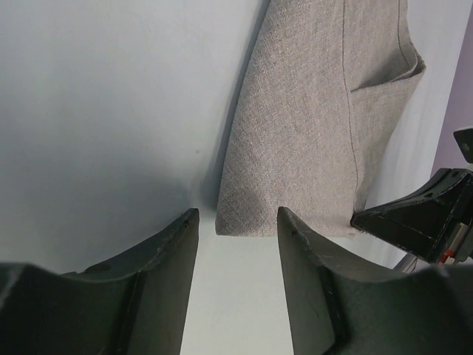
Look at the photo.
The approach-axis offset between the TCP and the fabric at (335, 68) is 5.1 inches.
Centering the tool tip on the fabric calls for a sideways translation of 3.1 inches right.
